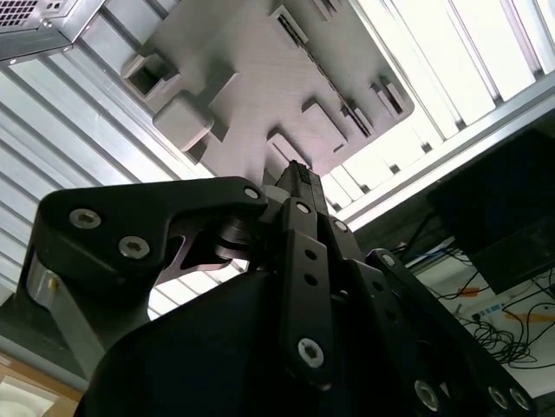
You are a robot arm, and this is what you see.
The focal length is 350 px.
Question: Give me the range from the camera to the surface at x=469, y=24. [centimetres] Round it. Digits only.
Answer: 31

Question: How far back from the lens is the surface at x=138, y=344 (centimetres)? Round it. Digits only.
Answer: 6

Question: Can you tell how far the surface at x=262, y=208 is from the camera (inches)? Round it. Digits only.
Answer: 5

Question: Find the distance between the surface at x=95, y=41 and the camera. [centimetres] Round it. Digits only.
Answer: 32

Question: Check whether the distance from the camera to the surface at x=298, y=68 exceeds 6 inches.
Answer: yes

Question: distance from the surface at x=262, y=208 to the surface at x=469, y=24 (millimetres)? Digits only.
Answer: 308

